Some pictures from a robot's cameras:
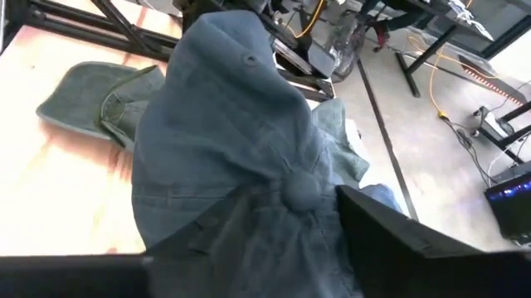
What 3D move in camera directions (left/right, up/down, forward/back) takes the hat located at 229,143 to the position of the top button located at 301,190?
Right by 28 millimetres, then down by 17 millimetres, then back by 14 millimetres
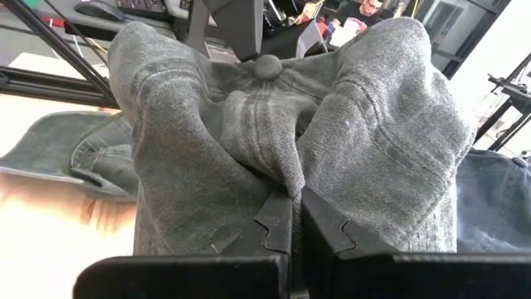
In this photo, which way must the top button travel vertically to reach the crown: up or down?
Down
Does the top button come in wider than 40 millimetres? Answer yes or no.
No
